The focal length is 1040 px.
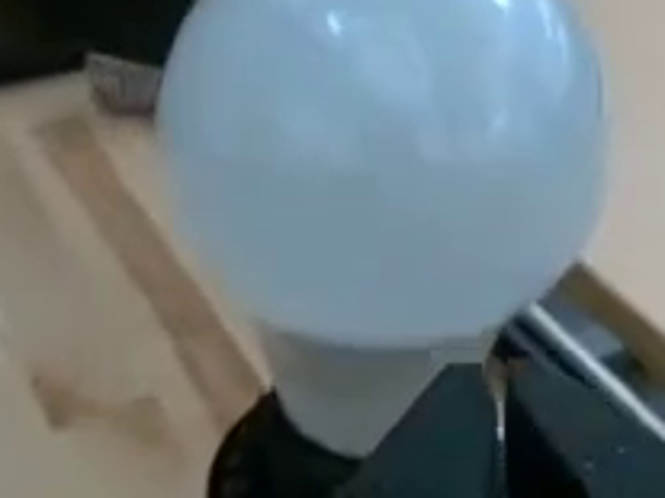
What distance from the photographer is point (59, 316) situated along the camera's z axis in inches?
20.52

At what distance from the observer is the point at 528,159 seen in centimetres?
13.2

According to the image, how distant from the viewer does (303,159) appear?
0.13m

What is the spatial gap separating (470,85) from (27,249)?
468mm

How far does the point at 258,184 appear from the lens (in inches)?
5.23

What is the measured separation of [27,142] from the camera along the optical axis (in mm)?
647

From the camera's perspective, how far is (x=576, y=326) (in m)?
0.53

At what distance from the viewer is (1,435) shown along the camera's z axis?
0.46 m

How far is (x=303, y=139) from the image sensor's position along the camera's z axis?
132 mm

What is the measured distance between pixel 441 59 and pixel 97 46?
0.10 m

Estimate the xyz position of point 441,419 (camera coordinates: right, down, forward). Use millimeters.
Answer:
(9, 14, 88)

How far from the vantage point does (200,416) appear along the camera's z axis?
467mm

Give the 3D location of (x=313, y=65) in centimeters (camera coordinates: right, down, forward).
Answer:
(-0.2, -2.3, 13.3)

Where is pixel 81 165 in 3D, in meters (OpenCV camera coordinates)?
(-0.145, -0.049, 0.628)
